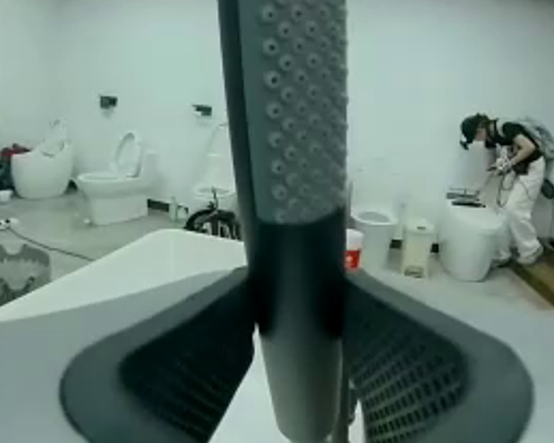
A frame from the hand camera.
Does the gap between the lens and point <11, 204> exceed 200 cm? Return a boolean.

true

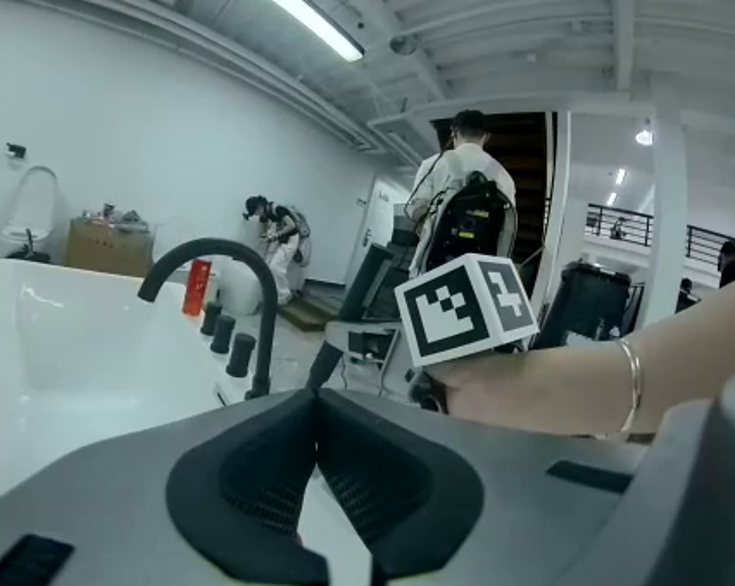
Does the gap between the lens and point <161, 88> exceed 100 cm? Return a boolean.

true

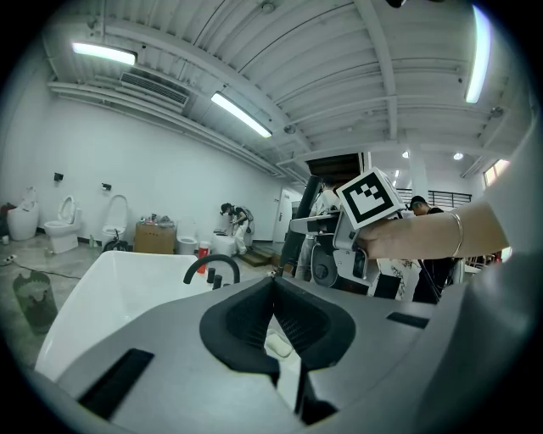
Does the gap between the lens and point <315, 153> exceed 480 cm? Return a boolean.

false

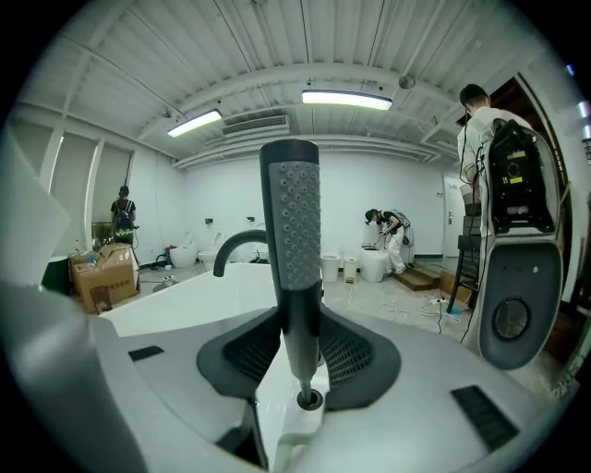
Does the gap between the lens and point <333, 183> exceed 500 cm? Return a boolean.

false

